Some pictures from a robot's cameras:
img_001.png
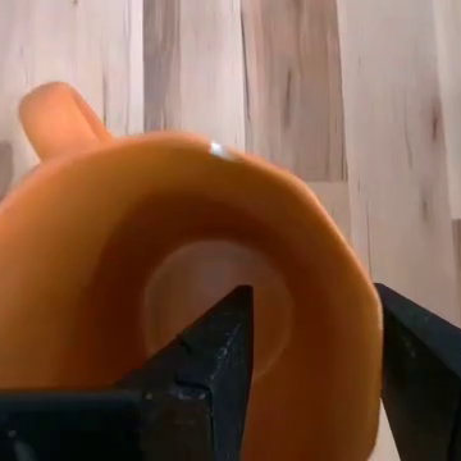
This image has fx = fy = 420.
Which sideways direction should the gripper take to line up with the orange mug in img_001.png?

left

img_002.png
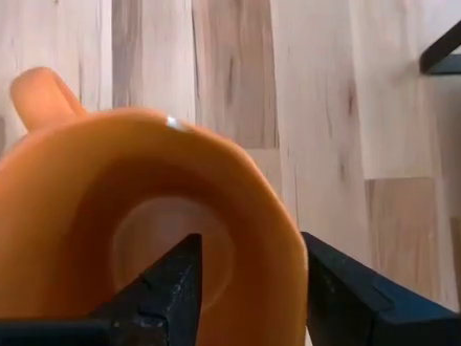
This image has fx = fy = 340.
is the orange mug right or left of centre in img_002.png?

left

